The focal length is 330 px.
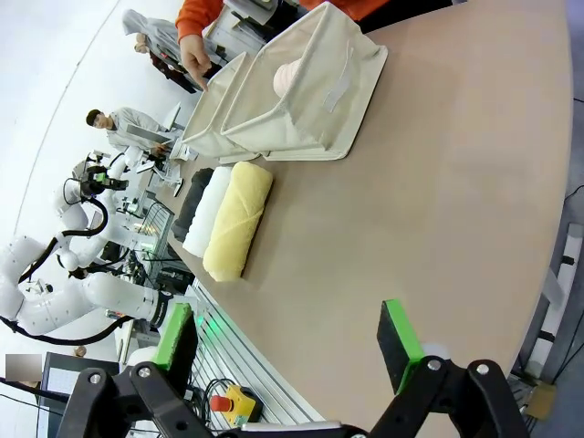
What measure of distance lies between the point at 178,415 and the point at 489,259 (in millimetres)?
279

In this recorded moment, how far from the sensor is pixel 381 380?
1.004ft

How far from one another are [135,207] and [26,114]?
6.594 ft

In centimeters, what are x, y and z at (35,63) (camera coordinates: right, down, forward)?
(-334.8, -210.2, 297.1)

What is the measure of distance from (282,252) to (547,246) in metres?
0.387

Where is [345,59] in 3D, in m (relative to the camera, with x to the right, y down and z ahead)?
(0.076, -0.240, 0.436)

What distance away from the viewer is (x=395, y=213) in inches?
14.58

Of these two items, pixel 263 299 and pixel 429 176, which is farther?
pixel 263 299

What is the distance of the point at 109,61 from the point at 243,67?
13.219ft

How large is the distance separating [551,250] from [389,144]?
0.252 m

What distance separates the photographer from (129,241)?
6.511 ft

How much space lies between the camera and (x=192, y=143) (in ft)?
2.734

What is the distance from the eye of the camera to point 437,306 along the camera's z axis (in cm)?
28.9

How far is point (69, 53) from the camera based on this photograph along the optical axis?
10.490 ft

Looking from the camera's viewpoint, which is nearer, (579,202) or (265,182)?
(265,182)

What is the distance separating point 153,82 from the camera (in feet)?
12.530

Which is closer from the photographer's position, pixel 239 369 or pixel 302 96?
pixel 302 96

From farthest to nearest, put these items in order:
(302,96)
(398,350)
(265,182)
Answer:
(265,182) → (302,96) → (398,350)

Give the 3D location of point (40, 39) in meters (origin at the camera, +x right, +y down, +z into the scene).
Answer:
(-3.315, -2.437, 2.915)

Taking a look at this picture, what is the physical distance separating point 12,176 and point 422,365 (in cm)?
474.9

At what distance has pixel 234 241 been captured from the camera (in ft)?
1.925

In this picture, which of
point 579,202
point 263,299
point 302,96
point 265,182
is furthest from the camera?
point 579,202

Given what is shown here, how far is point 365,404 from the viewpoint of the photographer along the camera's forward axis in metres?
0.308
